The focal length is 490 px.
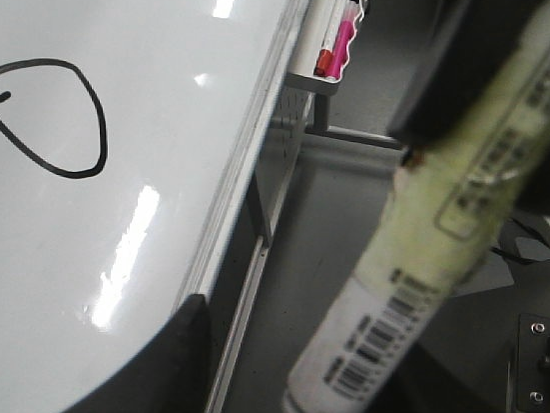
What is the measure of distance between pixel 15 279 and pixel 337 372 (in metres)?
0.216

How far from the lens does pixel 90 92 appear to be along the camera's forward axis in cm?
29.0

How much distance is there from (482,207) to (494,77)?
0.72 inches

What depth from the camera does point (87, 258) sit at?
0.882ft

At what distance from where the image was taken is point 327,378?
0.083 metres

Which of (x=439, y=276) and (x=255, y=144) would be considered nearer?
(x=439, y=276)

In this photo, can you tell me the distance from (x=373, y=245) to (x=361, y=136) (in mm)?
1174

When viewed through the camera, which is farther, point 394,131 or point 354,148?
point 354,148

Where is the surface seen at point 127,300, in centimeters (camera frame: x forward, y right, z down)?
(27.5, -8.1, 5.1)

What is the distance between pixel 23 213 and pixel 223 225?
0.113 meters

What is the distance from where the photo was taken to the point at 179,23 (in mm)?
337

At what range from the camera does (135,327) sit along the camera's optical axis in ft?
0.900

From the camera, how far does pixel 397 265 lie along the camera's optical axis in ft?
0.251

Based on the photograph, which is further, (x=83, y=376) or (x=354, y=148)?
(x=354, y=148)

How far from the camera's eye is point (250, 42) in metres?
0.371

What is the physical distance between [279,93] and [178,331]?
0.986ft

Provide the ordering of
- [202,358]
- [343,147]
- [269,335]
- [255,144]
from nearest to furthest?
[202,358], [255,144], [269,335], [343,147]

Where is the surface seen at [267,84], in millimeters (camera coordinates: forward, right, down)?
(369, -6, -92)

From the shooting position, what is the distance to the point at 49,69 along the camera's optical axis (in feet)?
0.918

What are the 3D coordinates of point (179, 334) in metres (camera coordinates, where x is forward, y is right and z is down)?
(0.092, -0.018, 0.023)

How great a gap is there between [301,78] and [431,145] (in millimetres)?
535

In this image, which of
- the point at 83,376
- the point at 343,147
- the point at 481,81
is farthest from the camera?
the point at 343,147

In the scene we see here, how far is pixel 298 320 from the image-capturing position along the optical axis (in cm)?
105.0
